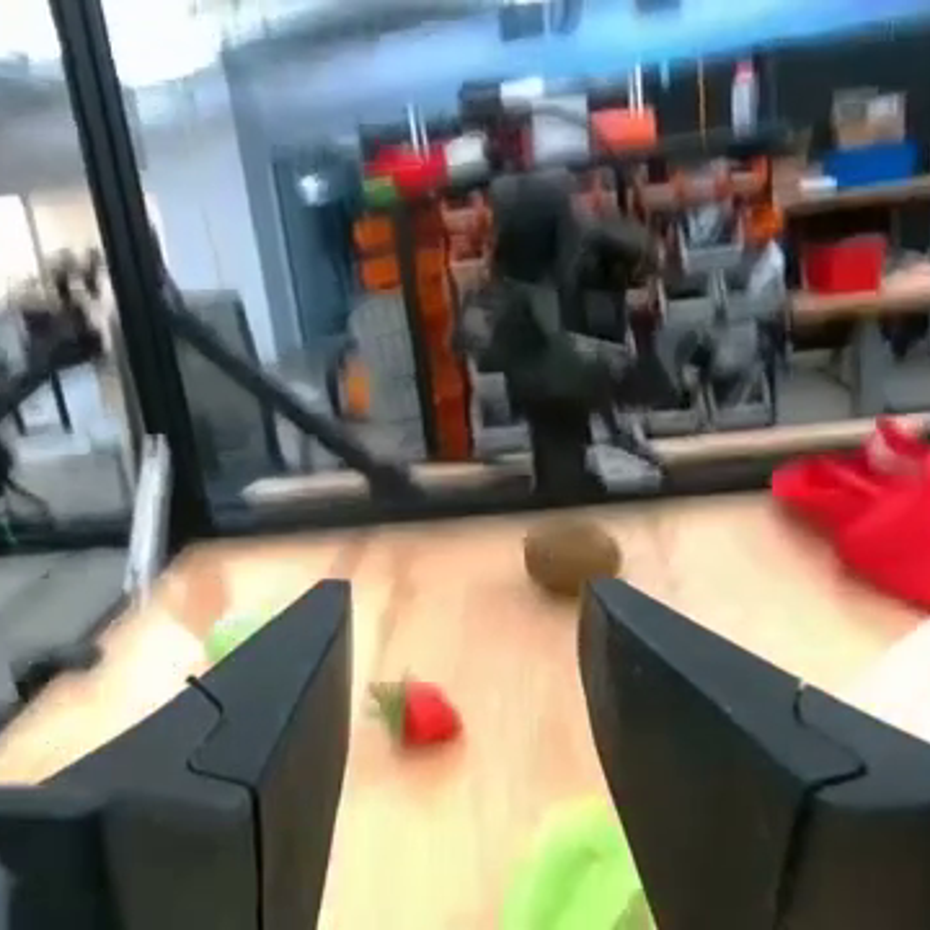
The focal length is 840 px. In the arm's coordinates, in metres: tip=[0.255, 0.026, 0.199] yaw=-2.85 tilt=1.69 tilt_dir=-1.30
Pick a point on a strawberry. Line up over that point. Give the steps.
Strawberry: pixel (422, 719)
Where the gripper would land: below the image
Error right in the image ≈ -0.017 m
Error up in the image ≈ 0.286 m
Image right, in the arm's axes = (cos(yaw), sin(yaw)) = (cos(-2.85), sin(-2.85)) = (-0.958, -0.287)
Image up, in the arm's axes = (-sin(yaw), cos(yaw)) = (0.287, -0.958)
Move = error right × image right + error up × image up = -0.017 × (-0.958, -0.287) + 0.286 × (0.287, -0.958) = (0.098, -0.269) m
New position = tip + move = (0.255, 0.026) + (0.098, -0.269) = (0.353, -0.243) m
Length of the move = √(0.098² + (-0.269)²) = 0.286 m
Lined up to begin with (within 0.02 m)? 0.286 ≥ 0.02, so no
